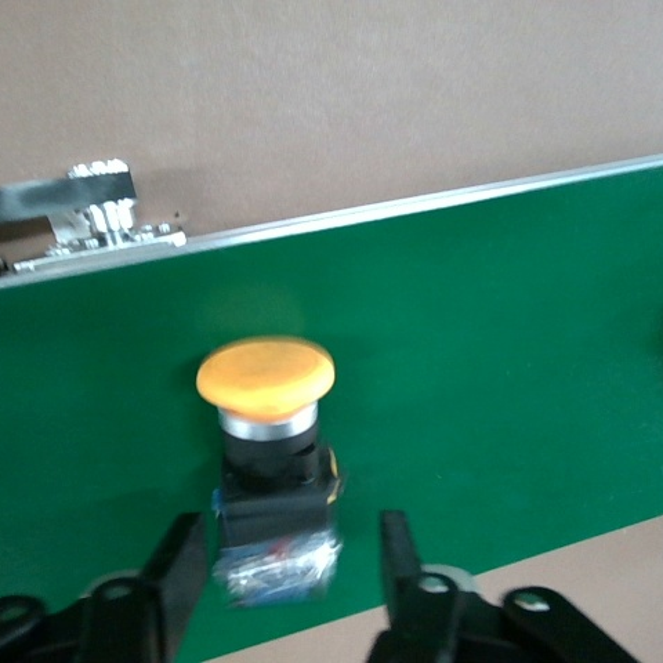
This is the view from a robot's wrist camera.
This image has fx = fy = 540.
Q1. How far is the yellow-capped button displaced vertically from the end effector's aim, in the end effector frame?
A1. Up by 5.1 cm.

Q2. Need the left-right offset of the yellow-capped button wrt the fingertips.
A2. Left by 0.8 cm.

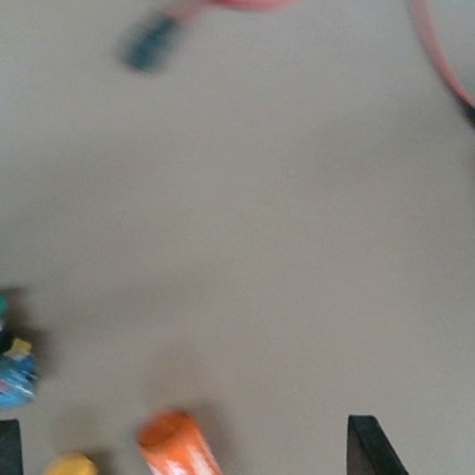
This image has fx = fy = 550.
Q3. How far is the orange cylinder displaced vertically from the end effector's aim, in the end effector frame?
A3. Down by 12.9 cm.

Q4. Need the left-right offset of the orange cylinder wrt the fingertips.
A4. Left by 2.2 cm.

